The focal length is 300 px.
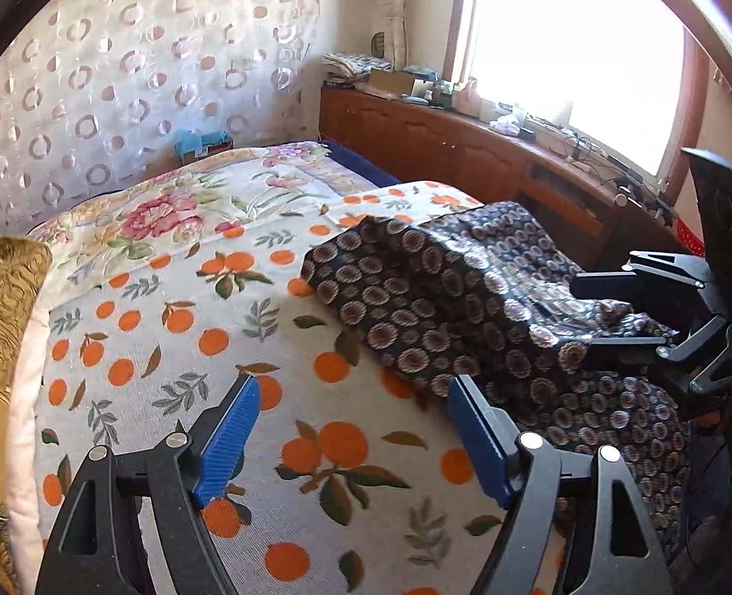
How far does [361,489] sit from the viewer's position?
119 mm

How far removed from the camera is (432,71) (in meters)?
1.424

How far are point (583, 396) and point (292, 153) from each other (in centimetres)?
127.0

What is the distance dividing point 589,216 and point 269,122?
5.998 ft

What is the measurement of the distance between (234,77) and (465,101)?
1325 mm

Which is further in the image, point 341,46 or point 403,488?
point 341,46

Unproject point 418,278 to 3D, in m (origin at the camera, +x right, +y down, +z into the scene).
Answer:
(0.034, -0.012, 0.193)

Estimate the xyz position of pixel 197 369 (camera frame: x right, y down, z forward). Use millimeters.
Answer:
(-97, 41, 150)

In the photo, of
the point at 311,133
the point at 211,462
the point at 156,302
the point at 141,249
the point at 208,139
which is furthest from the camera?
the point at 311,133

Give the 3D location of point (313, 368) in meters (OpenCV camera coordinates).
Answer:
(-0.029, 0.040, 0.164)

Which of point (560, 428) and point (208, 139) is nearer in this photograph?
point (560, 428)

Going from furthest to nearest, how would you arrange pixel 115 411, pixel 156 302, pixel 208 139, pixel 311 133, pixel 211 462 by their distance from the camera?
pixel 311 133, pixel 208 139, pixel 156 302, pixel 115 411, pixel 211 462

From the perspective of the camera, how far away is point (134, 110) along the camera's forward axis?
1.029 m

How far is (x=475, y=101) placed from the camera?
1266 mm

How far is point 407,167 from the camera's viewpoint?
150.5 centimetres

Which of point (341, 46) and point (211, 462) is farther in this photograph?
point (341, 46)

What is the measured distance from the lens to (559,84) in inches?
40.91

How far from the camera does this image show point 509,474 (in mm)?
61

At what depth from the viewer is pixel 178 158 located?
139.4 cm

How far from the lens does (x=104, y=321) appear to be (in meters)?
0.158

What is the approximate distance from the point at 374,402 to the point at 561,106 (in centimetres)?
176.5

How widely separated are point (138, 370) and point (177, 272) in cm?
9.0

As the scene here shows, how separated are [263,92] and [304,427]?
1.964 metres
